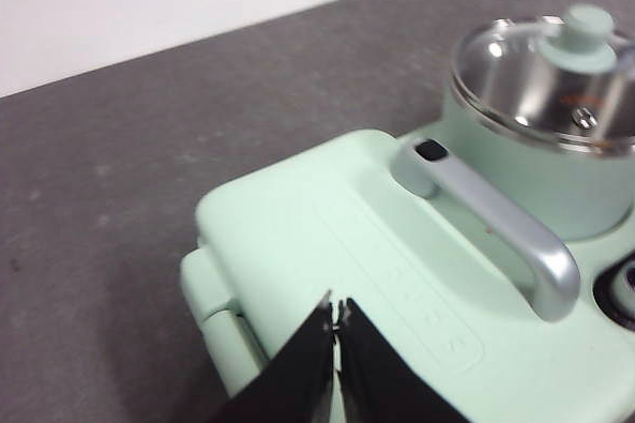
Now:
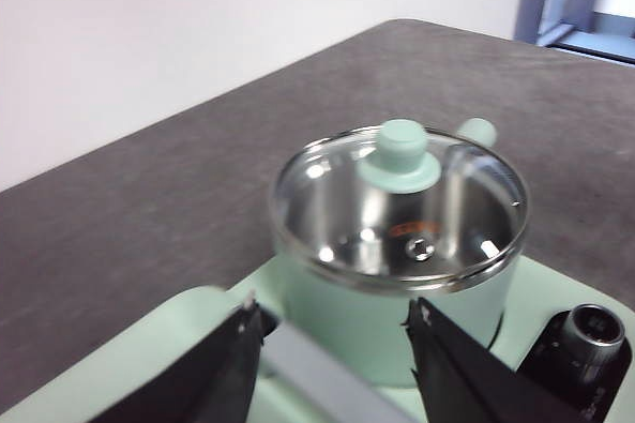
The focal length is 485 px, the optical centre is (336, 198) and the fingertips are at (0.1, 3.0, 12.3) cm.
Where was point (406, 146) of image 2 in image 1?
[593, 30]
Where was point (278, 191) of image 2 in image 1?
[460, 56]
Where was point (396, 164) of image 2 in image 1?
[577, 45]
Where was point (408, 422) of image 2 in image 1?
[548, 232]
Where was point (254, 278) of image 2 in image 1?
[414, 135]
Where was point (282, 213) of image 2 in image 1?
[461, 74]
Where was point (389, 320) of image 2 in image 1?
[542, 172]
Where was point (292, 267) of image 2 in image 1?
[461, 121]
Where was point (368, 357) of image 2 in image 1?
[522, 197]
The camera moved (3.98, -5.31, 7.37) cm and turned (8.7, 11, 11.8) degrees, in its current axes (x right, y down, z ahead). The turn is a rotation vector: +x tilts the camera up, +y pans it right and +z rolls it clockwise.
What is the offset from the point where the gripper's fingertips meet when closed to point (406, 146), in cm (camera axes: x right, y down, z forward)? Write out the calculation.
Match in image 1: (593, 30)
Lens distortion: small
With the camera's turn undone = (593, 30) rotated by (-8.7, -11, -11.8) degrees = (449, 83)
Shift in y = 83 - 146 = -63 px
Pixels from centre = 83 - 198 = -115 px
Depth = (focal length * move down - pixels from centre * move ahead) / shift = (485 * (-5.31) - (-115) * 7.37) / (-63) = (-2575.35 - (-847.55)) / (-63) = -1727.8 / (-63) = 27.4 cm
Right of the camera = (x - centre x) * depth / focal length = (406 - 336) * 27.4 / 485 = 4.0 cm
Down from the camera = (y - centre y) * depth / focal length = (146 - 198) * 27.4 / 485 = -2.9 cm
From the fingertips = (right, down, depth) - fingertips = (4.0, -2.9, 27.4) - (0.1, 3.0, 12.3) = (3.9, -5.9, 15.1) cm
If I closed now, would that point be between the fingertips? no
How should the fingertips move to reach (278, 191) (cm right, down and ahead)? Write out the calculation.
Match in image 1: (460, 56)
Lens distortion: small
With the camera's turn undone = (460, 56) rotated by (-8.7, -11, -11.8) degrees = (340, 124)
Shift in y = 124 - 191 = -67 px
Pixels from centre = 124 - 198 = -74 px
Depth = (focal length * move down - pixels from centre * move ahead) / shift = (485 * (-5.31) - (-74) * 7.37) / (-67) = (-2575.35 - (-545.38)) / (-67) = -2029.97 / (-67) = 30.3 cm
Right of the camera = (x - centre x) * depth / focal length = (278 - 336) * 30.3 / 485 = -3.6 cm
Down from the camera = (y - centre y) * depth / focal length = (191 - 198) * 30.3 / 485 = -0.4 cm
From the fingertips = (right, down, depth) - fingertips = (-3.6, -0.4, 30.3) - (0.1, 3.0, 12.3) = (-3.7, -3.4, 18.0) cm
If I closed now, would that point be between the fingertips? no
